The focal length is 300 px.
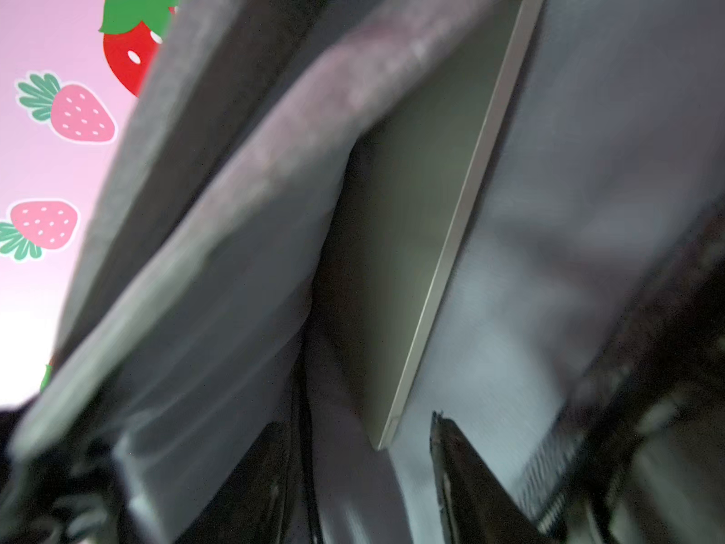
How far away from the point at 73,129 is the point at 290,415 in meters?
0.451

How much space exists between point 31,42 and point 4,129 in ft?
0.336

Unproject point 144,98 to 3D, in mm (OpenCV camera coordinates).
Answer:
(-34, -25, 47)

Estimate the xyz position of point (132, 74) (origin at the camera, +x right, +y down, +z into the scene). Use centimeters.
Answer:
(-30.9, -24.7, 40.0)

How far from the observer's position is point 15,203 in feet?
1.261

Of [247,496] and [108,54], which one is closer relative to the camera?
[247,496]

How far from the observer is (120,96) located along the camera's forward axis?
1.317ft

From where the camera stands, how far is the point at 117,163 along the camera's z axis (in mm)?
48

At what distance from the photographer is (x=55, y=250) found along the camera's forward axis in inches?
16.31

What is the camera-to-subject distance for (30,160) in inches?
14.96

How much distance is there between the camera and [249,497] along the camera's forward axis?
0.220ft

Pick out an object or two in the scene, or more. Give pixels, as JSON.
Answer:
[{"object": "laptop", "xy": [403, 212]}]

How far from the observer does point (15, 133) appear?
368 mm

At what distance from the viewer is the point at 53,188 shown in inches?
15.59

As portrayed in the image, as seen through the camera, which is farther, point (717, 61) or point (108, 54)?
point (108, 54)

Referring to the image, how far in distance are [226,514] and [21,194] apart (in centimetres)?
54.3

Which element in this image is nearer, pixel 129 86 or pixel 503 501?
pixel 503 501

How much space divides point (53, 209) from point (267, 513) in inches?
20.70
